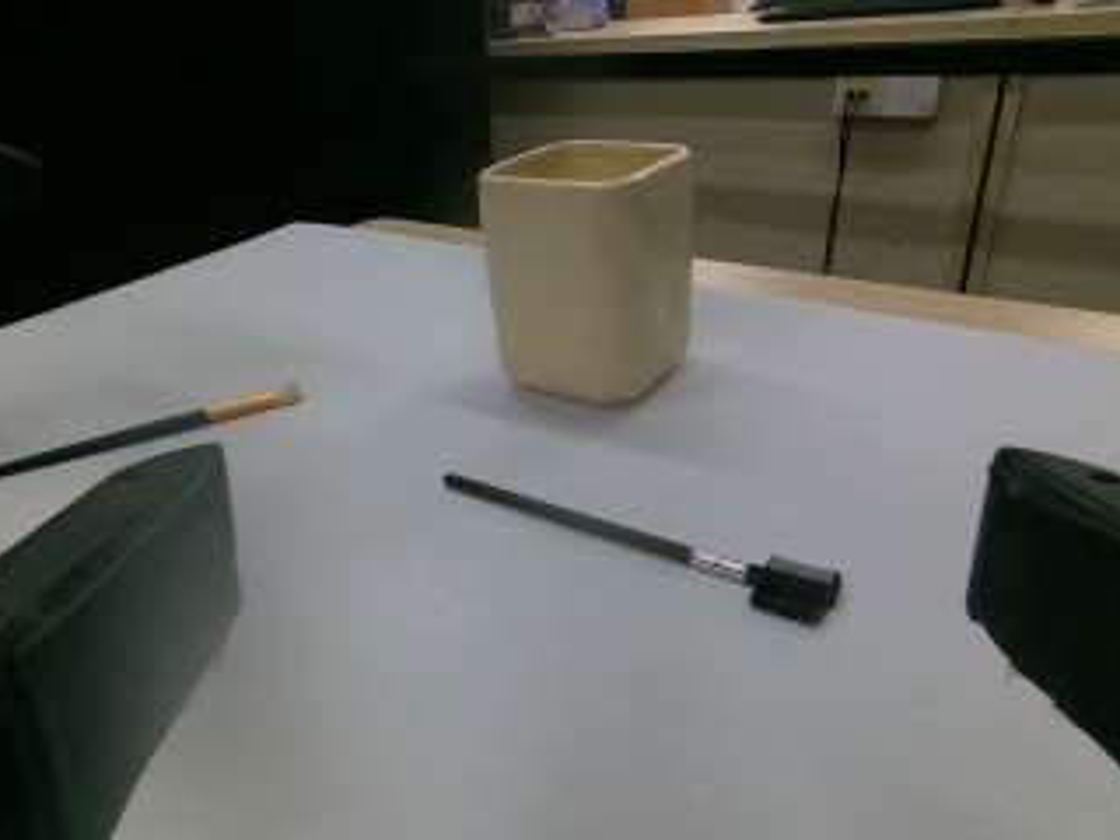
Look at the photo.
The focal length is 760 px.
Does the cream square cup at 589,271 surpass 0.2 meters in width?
No
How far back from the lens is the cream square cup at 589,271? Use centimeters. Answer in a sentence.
The distance between the lens and the cream square cup at 589,271 is 33 centimeters.
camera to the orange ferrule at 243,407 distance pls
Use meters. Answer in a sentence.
Measured from the camera, the orange ferrule at 243,407 is 0.40 meters away.
